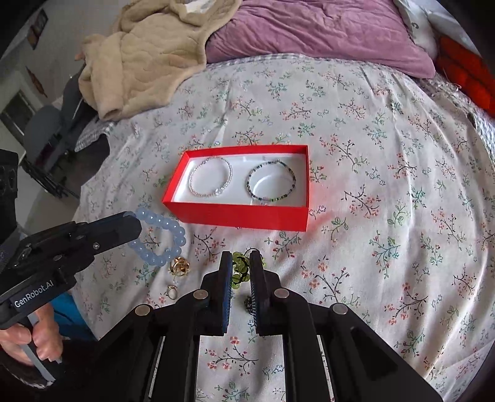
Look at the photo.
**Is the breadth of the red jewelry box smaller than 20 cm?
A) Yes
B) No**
A

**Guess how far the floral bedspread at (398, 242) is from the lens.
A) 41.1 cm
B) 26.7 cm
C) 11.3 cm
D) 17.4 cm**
D

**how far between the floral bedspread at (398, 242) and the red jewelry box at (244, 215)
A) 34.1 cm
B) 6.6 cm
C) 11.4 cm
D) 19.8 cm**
D

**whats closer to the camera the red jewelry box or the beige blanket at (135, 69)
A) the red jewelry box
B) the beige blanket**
A

